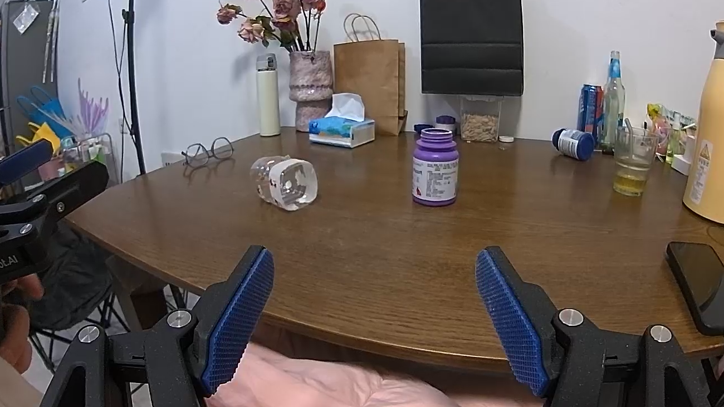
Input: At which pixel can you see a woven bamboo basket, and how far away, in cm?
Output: No woven bamboo basket in view
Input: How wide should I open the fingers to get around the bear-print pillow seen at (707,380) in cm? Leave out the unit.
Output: Not in frame
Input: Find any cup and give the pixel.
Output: (285,182)
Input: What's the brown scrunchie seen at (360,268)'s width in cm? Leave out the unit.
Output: No brown scrunchie in view
